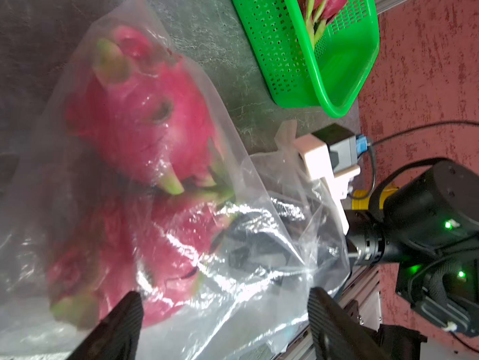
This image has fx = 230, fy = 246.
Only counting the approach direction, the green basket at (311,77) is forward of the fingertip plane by 24 cm.
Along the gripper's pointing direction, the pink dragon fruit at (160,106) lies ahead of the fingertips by 6 cm.
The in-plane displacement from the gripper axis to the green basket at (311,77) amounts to 11 cm right and 5 cm up.
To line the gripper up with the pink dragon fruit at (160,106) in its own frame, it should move 3 cm left and 6 cm up.
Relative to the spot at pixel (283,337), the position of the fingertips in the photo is higher.
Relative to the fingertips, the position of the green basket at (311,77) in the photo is higher.
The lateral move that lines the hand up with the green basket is 11 cm right.
